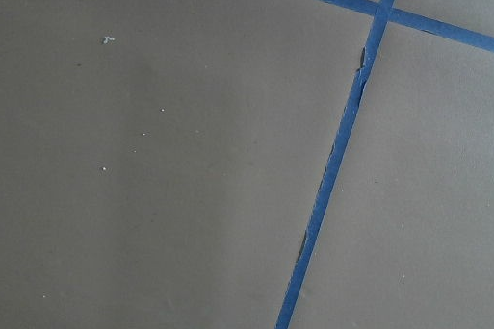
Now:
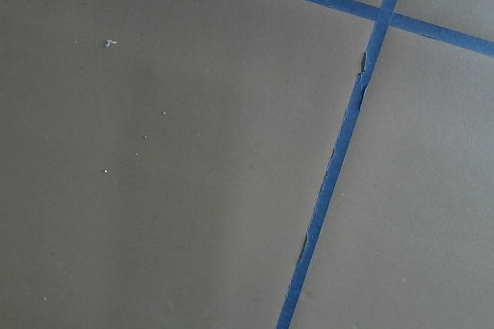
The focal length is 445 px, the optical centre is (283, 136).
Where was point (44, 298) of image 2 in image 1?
[43, 296]
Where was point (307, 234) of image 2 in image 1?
[307, 231]
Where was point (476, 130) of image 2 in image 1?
[476, 125]
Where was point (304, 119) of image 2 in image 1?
[303, 115]
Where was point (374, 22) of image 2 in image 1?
[372, 17]
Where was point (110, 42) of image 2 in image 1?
[108, 39]
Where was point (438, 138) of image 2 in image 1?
[438, 133]
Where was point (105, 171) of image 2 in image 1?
[103, 169]
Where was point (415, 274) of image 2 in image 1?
[415, 271]
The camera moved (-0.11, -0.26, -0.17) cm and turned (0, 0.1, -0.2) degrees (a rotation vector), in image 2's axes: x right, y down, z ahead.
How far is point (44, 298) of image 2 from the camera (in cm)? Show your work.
In image 1: (43, 296)
Lens distortion: small
Without the rotation = (43, 296) rotated by (0, -0.1, 0.2) degrees = (41, 295)
Parallax in x = 41 - 44 = -3 px, too small to triangulate
Depth by eye: about 37.3 cm
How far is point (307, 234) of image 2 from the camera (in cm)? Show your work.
In image 1: (307, 231)
Lens distortion: small
Without the rotation = (307, 231) rotated by (0, -0.1, 0.2) degrees = (306, 231)
Parallax in y = 231 - 234 = -3 px, too small to triangulate
Depth by eye: about 35.8 cm
